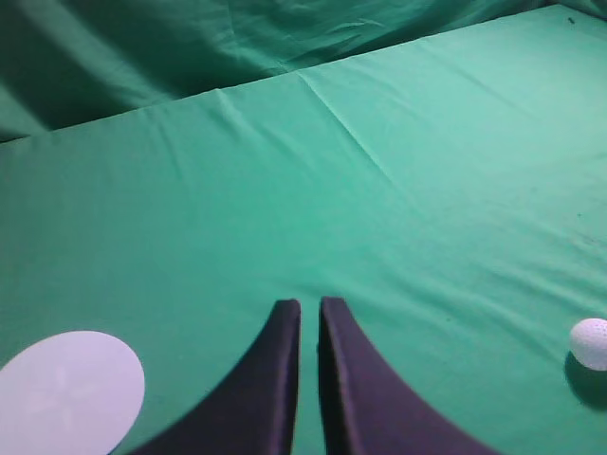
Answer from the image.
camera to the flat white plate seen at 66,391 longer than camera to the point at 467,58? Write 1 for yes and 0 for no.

0

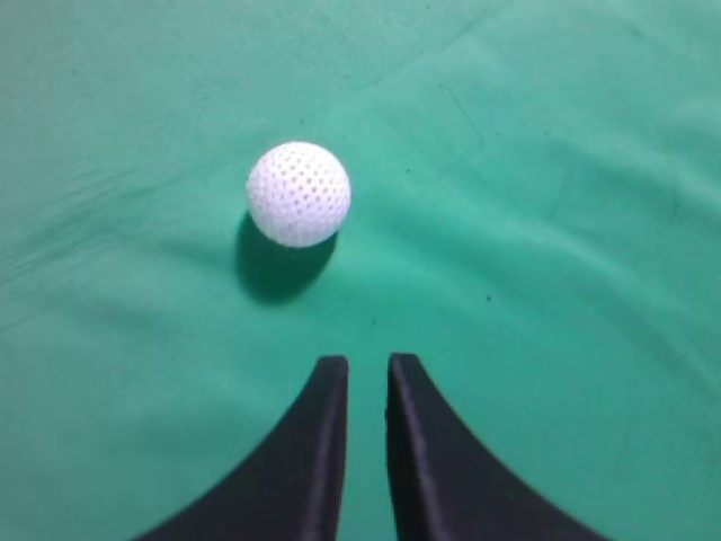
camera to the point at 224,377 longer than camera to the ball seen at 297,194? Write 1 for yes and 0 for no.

1

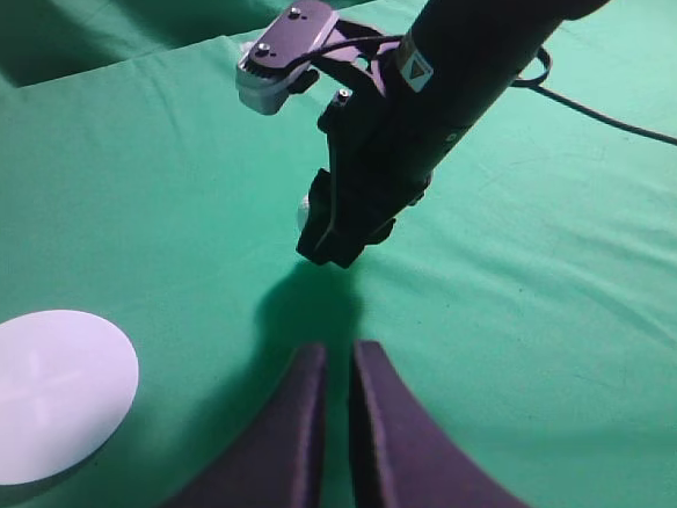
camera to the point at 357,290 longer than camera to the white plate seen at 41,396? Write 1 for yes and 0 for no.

1

